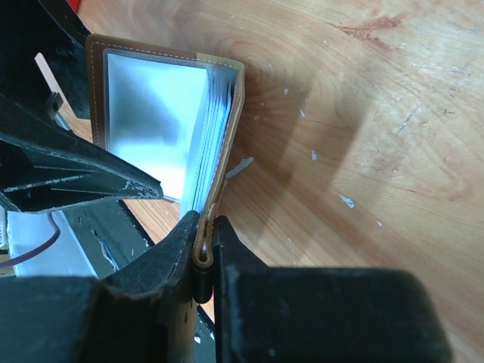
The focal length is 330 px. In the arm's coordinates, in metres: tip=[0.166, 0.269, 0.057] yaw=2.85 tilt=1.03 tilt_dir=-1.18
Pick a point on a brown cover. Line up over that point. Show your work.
Brown cover: pixel (99, 43)
Going straight down, the gripper lands at: (267, 203)
Offset right in the image ≈ -0.050 m
Offset up in the image ≈ 0.083 m
Image right, in the arm's axes = (cos(yaw), sin(yaw)) = (cos(2.85), sin(2.85)) = (-0.958, 0.287)
Image up, in the arm's axes = (-sin(yaw), cos(yaw)) = (-0.287, -0.958)
Move = offset right × image right + offset up × image up = -0.050 × (-0.958, 0.287) + 0.083 × (-0.287, -0.958) = (0.024, -0.094) m
Target = tip + move = (0.166, 0.269) + (0.024, -0.094) = (0.190, 0.175) m
Length of the move = √(0.024² + (-0.094)²) = 0.097 m
Already lined up (within 0.02 m)? 0.097 ≥ 0.02, so no
